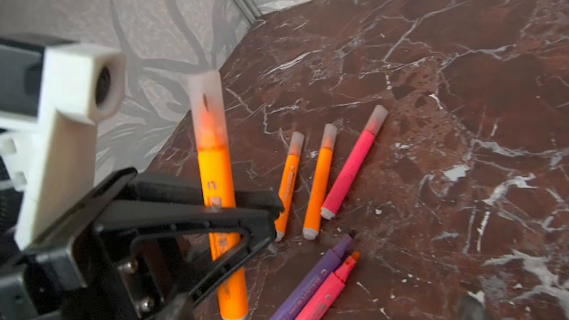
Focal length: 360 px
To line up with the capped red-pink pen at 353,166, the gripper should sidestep right.
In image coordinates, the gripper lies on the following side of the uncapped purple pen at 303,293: right.
